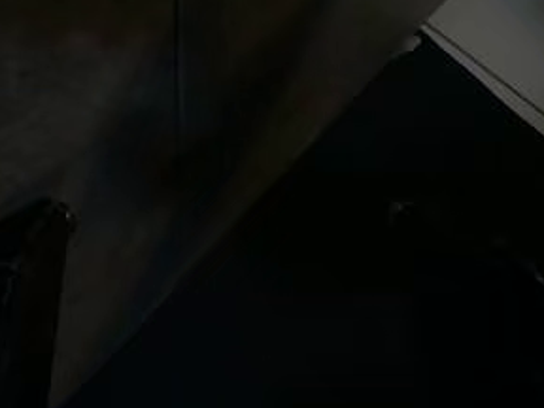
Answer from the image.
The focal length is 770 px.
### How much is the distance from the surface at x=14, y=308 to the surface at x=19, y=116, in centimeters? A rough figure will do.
15 centimeters

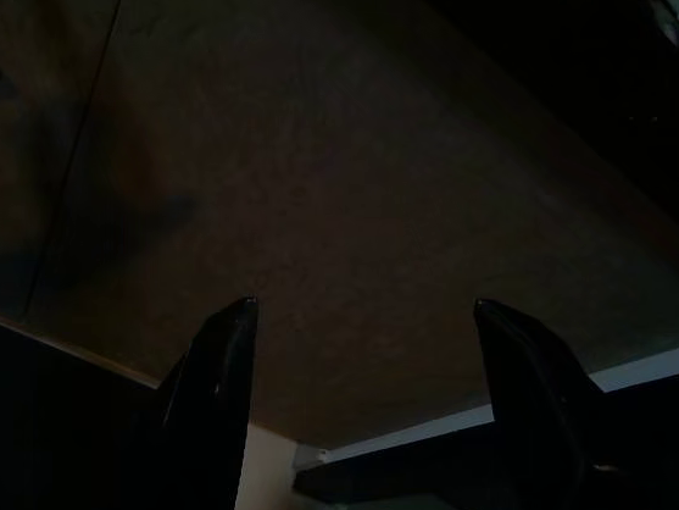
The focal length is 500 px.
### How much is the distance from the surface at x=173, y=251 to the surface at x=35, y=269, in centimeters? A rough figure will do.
20 centimeters

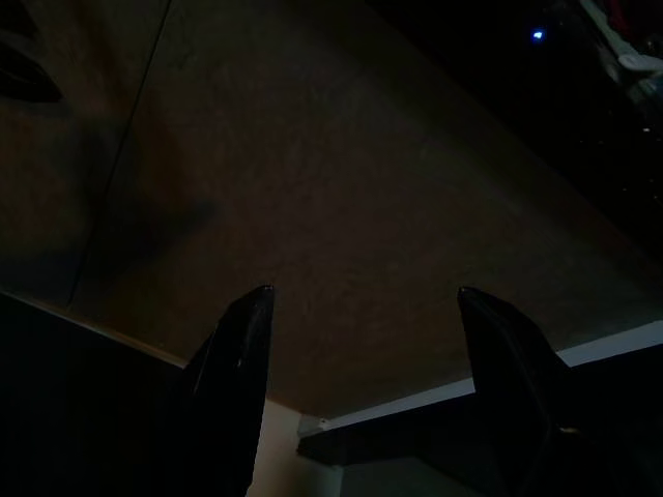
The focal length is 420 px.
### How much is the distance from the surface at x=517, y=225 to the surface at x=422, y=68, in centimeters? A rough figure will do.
17 centimeters

